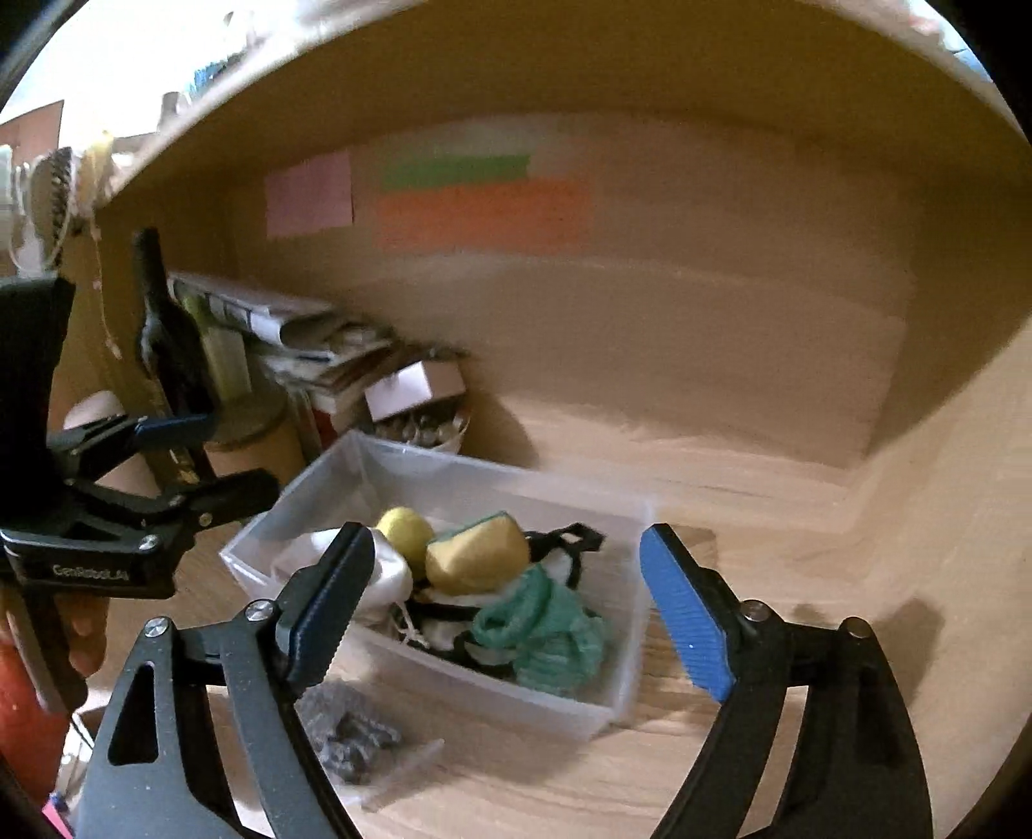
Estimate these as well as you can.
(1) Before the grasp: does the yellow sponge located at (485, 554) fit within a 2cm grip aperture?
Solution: no
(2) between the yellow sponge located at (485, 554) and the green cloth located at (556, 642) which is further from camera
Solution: the yellow sponge
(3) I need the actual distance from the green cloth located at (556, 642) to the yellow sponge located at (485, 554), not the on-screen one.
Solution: 6.6cm
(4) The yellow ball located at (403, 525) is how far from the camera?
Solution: 27.8cm
